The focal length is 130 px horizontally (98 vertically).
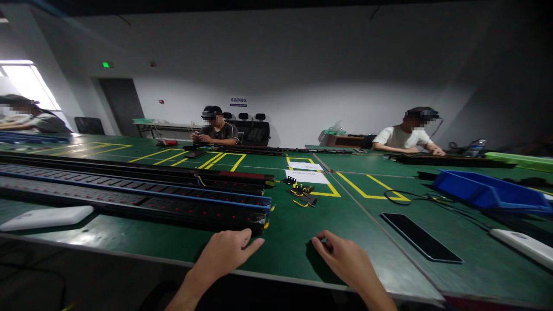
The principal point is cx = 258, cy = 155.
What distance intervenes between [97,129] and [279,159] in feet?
7.89

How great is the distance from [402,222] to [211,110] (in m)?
1.60

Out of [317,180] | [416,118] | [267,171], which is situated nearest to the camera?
[317,180]

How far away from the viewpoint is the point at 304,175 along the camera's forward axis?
74.2cm

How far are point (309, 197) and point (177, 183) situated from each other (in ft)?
1.76

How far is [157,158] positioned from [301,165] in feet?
3.18

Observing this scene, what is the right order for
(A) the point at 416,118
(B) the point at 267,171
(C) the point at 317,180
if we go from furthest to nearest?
1. (A) the point at 416,118
2. (B) the point at 267,171
3. (C) the point at 317,180

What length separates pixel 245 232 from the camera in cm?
31.8

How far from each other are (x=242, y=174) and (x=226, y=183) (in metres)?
0.10

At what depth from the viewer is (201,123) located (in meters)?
3.26

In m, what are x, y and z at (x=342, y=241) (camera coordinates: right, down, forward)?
(0.185, 0.251, 0.298)

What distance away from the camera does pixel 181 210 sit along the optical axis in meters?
0.39

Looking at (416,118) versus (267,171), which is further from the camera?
(416,118)

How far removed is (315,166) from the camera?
0.88m

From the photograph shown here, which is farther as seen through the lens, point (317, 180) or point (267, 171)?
point (267, 171)

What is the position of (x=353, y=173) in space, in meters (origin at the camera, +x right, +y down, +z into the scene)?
(0.593, 0.145, 0.847)

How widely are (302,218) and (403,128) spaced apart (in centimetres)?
196.8

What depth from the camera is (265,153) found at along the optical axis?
3.557 ft

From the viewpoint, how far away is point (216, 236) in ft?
1.04

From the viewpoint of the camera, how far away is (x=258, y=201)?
44.7 centimetres

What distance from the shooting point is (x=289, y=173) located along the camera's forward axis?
767mm

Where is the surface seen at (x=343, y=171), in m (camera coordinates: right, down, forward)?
(0.529, 0.136, 0.846)
